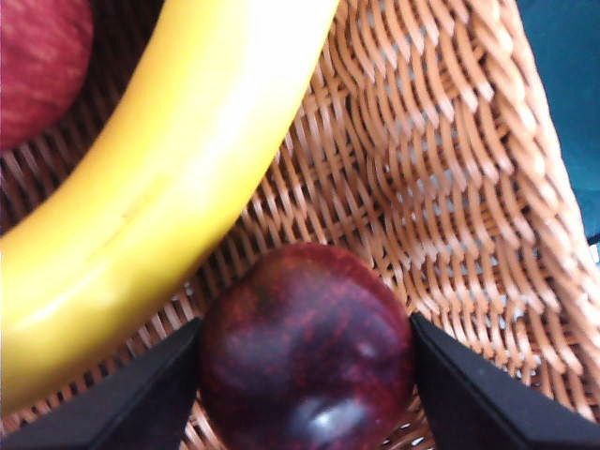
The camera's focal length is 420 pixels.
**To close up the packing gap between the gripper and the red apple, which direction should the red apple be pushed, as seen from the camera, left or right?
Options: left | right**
right

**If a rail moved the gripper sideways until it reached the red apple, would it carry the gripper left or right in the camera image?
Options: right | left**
left

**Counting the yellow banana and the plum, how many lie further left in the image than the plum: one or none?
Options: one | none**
one

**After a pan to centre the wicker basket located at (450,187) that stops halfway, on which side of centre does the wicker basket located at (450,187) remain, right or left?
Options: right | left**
right

